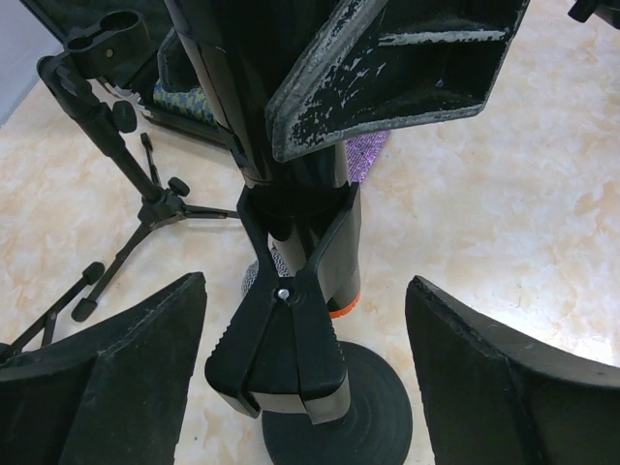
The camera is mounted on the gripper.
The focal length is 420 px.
Prompt: my fingertips and the black mic at pixel (300, 189): how far apart? No need to be exact.
Response: 0.04 metres

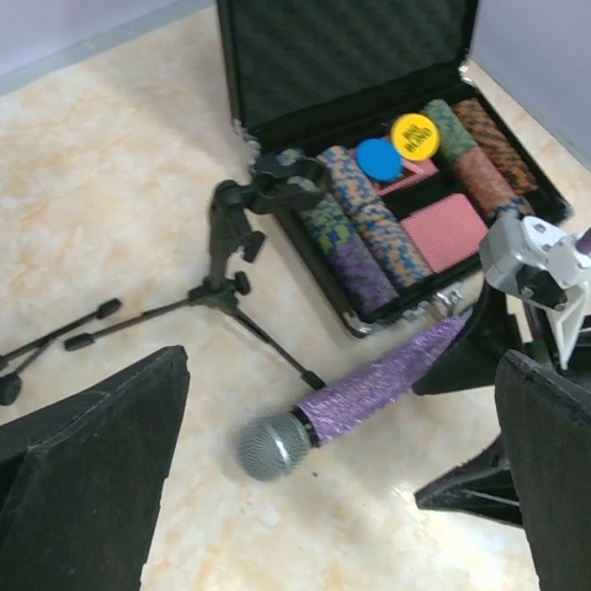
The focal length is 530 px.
Prompt: my fingertips and the clip at pixel (237, 234): how far apart? No need to be exact.
Response: 0.19 metres

